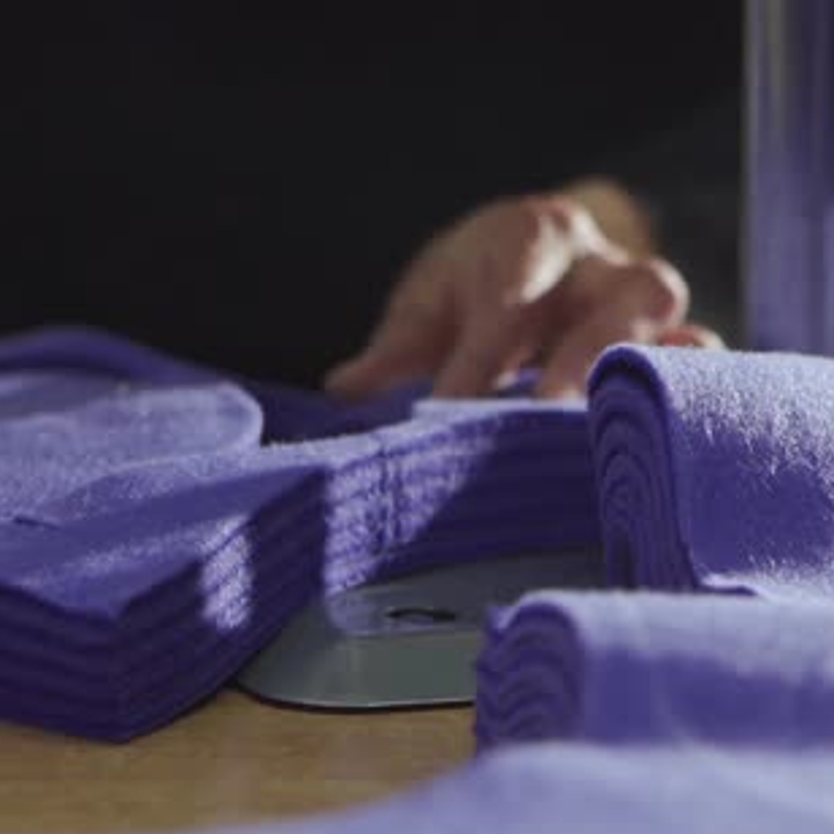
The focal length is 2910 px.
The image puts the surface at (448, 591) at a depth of 0.899 m.
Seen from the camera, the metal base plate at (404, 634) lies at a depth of 0.860 m.
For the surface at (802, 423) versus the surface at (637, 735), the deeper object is the surface at (802, 423).
